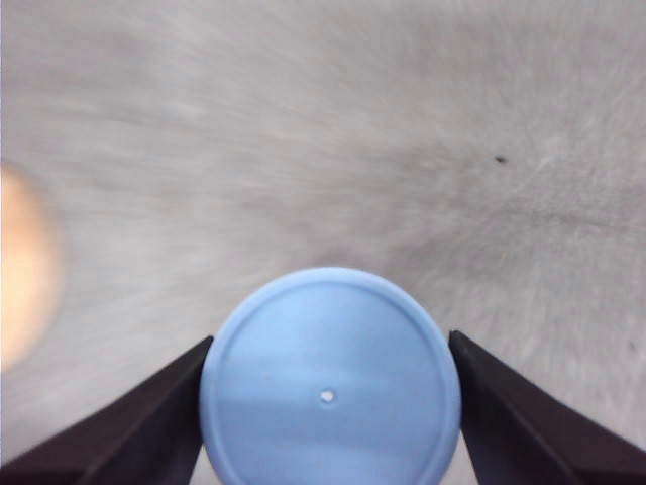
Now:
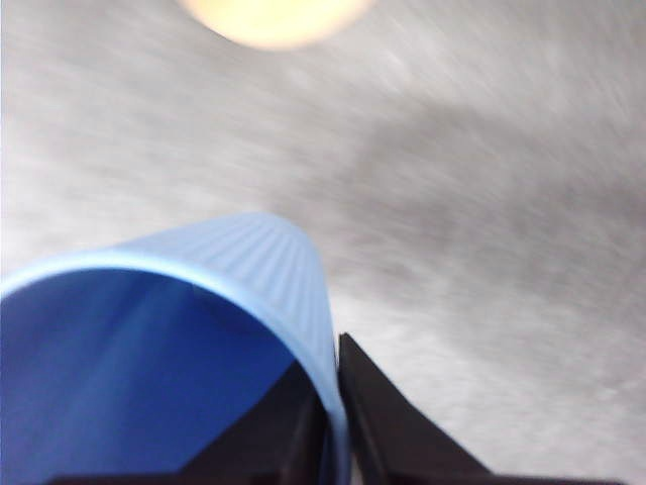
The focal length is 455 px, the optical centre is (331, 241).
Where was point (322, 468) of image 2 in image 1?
on the gripper
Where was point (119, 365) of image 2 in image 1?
out of view
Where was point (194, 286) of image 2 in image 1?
out of view
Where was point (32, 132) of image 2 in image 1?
out of view
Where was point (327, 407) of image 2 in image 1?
on the gripper
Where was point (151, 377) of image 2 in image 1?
out of view
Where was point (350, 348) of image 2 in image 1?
on the gripper
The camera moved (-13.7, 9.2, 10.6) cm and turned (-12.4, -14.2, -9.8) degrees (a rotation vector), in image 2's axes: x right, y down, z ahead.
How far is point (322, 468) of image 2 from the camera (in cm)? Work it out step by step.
Match in image 1: it moves with the camera, so can't triangulate
Depth ≈ 9.7 cm
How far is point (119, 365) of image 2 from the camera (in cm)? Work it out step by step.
Match in image 1: out of view, so can't triangulate
Depth ≈ 13.8 cm
